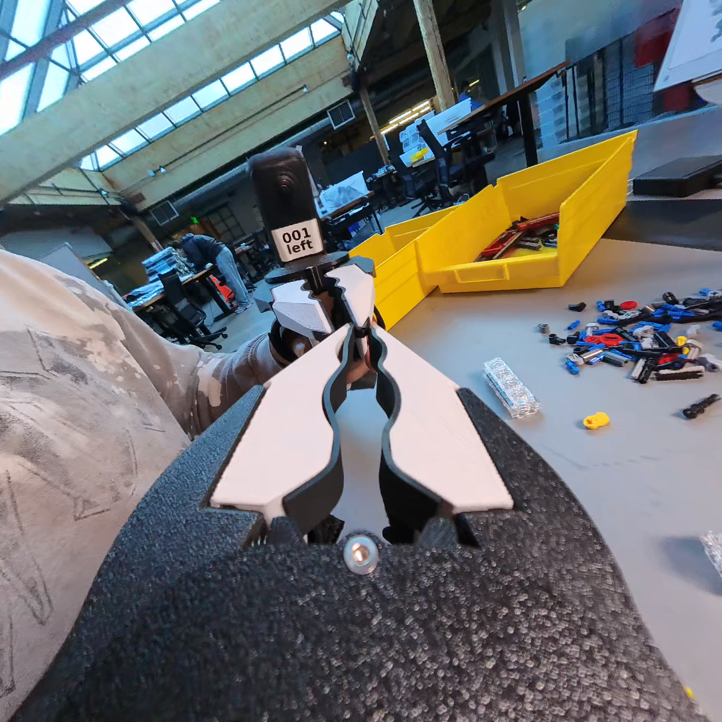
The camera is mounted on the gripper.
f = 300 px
Question: The point at <413, 357> or the black pin located at <701, 406>, which one's closer?
Answer: The point at <413, 357>

Question: Where along the depth axis is the point at <628, 463>, counting from the camera?
Answer: 19 centimetres

Question: how far the black pin located at <701, 406> from the point at <19, 522>
Answer: 41 centimetres

Question: What's the depth to the point at <566, 99>?
Answer: 442 centimetres

Question: am i right that the point at <137, 20> is further from camera than the point at <72, 270>
(yes/no)
Answer: Yes

Question: Can you see whether the point at <19, 522> or the point at <529, 143> is farther from the camera?
Answer: The point at <529, 143>

Question: Please estimate how far the point at <529, 143> lies from the point at <413, 357>.
Answer: 364 centimetres

